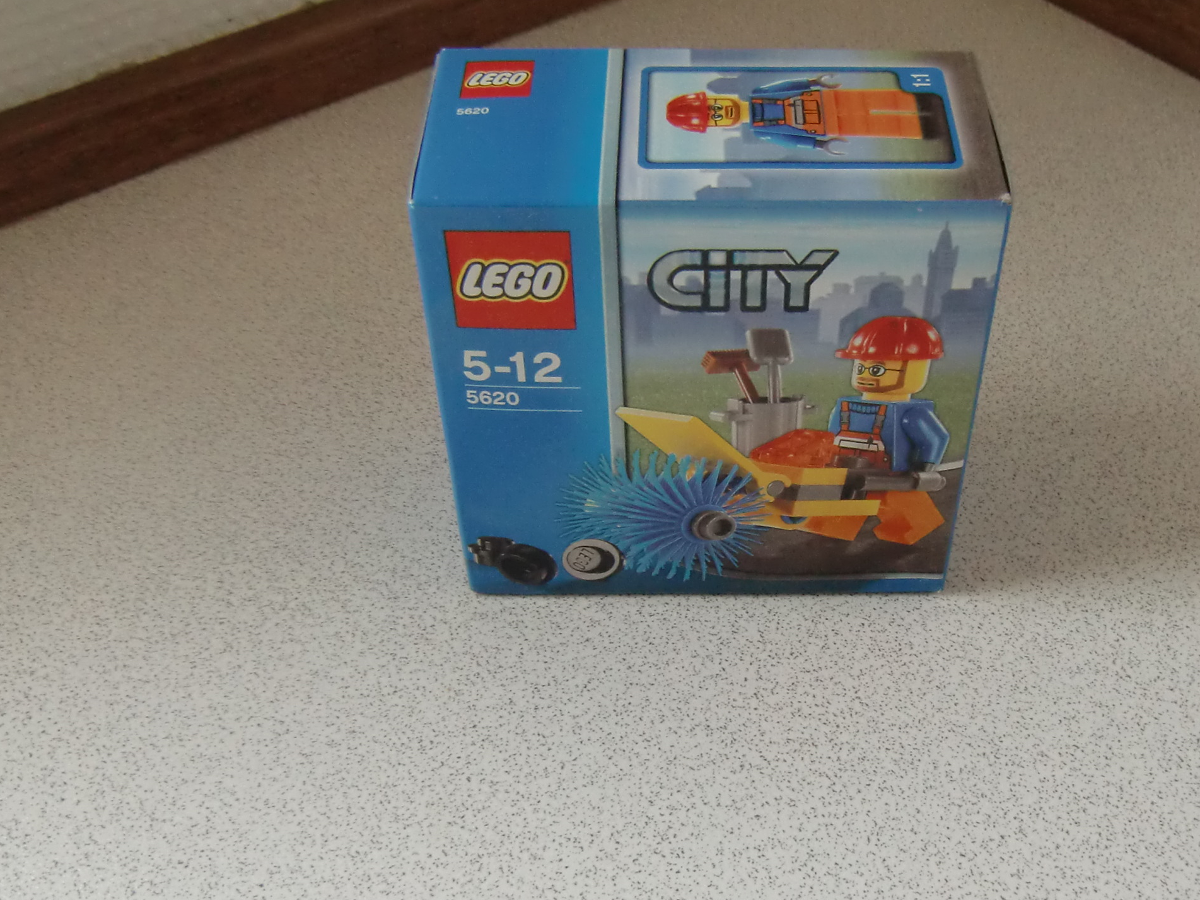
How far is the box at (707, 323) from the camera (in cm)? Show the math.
Edge pixels: (412, 244), (1005, 244)
Real span ≈ 11.0 cm
Apparent span = 1005 - 412 = 593 px
Focal length ≈ 1430 px
Distance from the camera = focal length · real span / apparent span = 1430 · 11.0 / 593 = 26.5 cm
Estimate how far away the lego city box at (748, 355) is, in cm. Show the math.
Edge pixels: (409, 212), (1012, 212)
Real span ≈ 11.2 cm
Apparent span = 1012 - 409 = 603 px
Distance from the camera = focal length · real span / apparent span = 1430 · 11.2 / 603 = 26.6 cm
